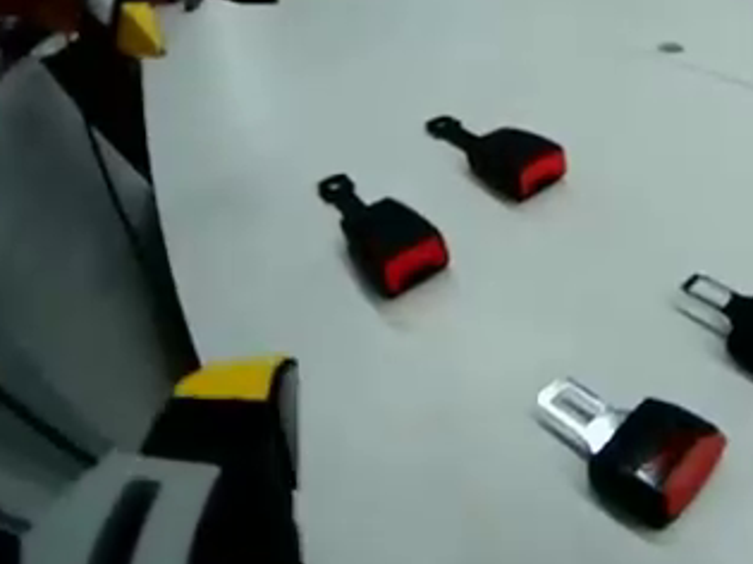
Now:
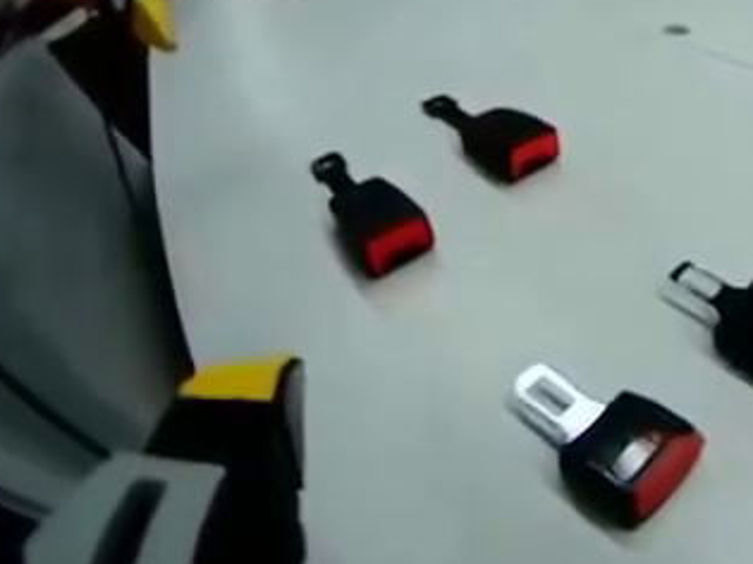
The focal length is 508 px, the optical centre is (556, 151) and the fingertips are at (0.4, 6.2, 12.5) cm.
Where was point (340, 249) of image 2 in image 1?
[354, 270]
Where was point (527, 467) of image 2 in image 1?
[555, 474]
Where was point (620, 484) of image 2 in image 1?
[653, 486]
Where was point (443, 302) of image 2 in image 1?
[460, 318]
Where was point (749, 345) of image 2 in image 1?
out of view
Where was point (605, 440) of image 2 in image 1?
[634, 445]
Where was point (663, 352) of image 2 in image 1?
[677, 360]
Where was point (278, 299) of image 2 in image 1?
[292, 319]
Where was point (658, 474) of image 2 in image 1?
[686, 475]
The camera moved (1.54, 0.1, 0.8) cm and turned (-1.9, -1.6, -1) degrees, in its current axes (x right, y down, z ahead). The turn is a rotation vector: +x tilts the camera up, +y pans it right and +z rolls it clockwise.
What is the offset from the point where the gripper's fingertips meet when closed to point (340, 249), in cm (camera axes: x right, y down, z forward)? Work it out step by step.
Same point in image 1: (354, 270)
Lens distortion: large, but it has little effect on this depth
Without the rotation = (354, 270) rotated by (1.9, 1.6, 1) degrees = (370, 248)
Disparity in x = 370 − 340 = 30 px
Pixels from centre = 370 − 556 = -186 px
Depth = (focal length × move right − pixels from centre × move ahead) ÷ disparity = (508 × 1.54 − (-186) × 0.8) ÷ 30 = (782.32 − (-148.8)) ÷ 30 = 931.12 ÷ 30 = 31.0 cm
Right of the camera ≈ -14.3 cm
Down from the camera ≈ 6.5 cm
Offset = (right, down, depth) − fingertips = (-14.3, 6.5, 31.0) − (0.4, 6.2, 12.5) = (-14.7, 0.3, 18.5) cm
Between the fingers? no
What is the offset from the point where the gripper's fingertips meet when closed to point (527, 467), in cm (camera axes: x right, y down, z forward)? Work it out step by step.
Same point in image 1: (555, 474)
Lens distortion: too large to triangulate
Depth ≈ 19.4 cm
Right of the camera ≈ -1.3 cm
Down from the camera ≈ 14.1 cm
Offset = (right, down, depth) − fingertips = (-1.3, 14.1, 19.4) − (0.4, 6.2, 12.5) = (-1.7, 7.9, 6.9) cm
Between the fingers? no
